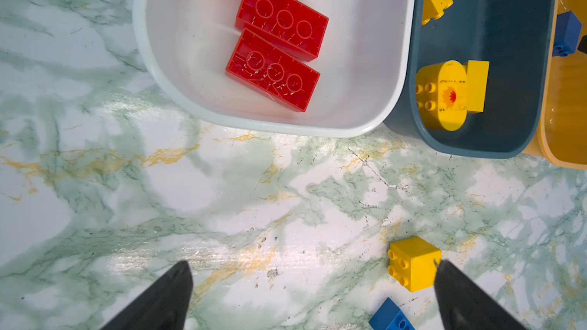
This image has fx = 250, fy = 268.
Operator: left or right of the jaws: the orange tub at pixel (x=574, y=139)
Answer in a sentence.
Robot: The answer is right.
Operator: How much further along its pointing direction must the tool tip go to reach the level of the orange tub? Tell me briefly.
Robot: About 8.7 in along the axis.
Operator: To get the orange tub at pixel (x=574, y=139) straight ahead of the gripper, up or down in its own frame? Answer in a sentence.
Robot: In the end effector's frame, pointing straight at the orange tub at pixel (x=574, y=139) requires the gripper to move down.
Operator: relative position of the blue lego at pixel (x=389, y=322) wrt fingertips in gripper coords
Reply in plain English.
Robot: 3.1 in right, 7.2 in down and 3.1 in forward from the fingertips.
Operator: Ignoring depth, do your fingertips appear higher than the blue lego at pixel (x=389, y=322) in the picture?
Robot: Yes.
